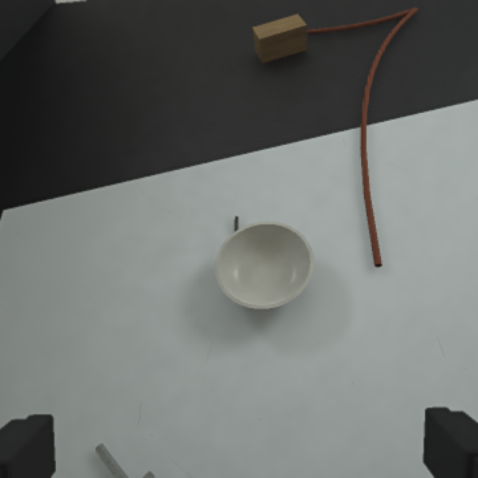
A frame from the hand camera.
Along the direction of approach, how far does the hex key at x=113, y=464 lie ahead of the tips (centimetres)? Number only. 13.8
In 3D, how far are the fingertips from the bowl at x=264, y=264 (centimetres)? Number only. 21.7
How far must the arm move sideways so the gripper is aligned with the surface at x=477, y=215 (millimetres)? right 208
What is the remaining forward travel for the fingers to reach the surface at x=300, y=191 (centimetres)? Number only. 26.4
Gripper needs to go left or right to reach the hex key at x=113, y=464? left
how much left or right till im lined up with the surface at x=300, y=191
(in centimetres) right 5.9
